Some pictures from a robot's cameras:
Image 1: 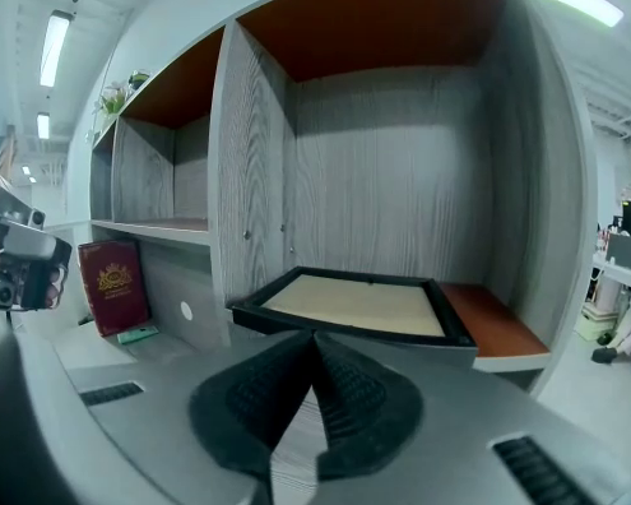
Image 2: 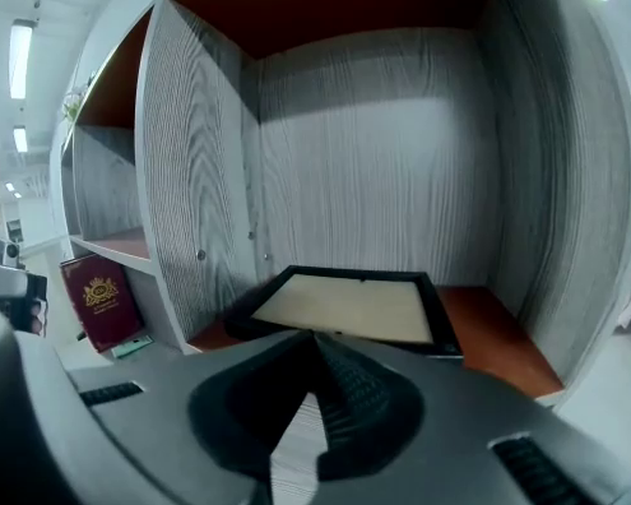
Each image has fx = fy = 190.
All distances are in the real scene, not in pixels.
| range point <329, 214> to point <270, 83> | 0.16 metres. |
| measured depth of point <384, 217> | 0.18 metres. |
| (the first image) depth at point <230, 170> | 0.14 metres. |
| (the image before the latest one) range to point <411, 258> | 0.21 metres. |
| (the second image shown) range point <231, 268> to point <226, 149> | 0.11 metres. |
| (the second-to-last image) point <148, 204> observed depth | 0.30 metres. |
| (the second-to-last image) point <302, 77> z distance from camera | 0.19 metres. |
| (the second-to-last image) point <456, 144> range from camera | 0.17 metres. |
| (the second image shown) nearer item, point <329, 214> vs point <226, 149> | Point <226, 149>. |
